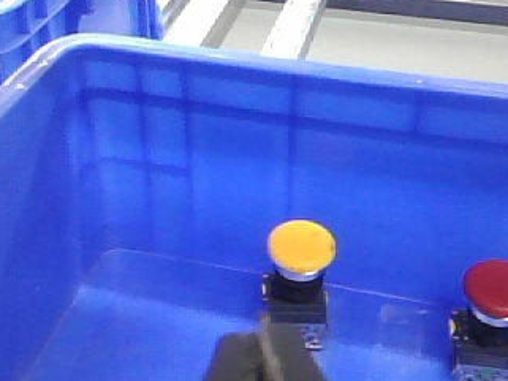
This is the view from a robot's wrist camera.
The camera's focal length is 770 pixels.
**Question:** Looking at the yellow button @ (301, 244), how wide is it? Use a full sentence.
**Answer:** The yellow button @ (301, 244) is approximately 3.6 cm in width.

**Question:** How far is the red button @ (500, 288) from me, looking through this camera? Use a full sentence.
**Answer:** Along the camera's viewing axis, the red button @ (500, 288) is 39.2 cm out.

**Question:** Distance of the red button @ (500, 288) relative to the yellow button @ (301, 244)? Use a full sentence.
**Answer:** The segment joining the yellow button @ (301, 244) and the red button @ (500, 288) has a length of 10.4 cm.

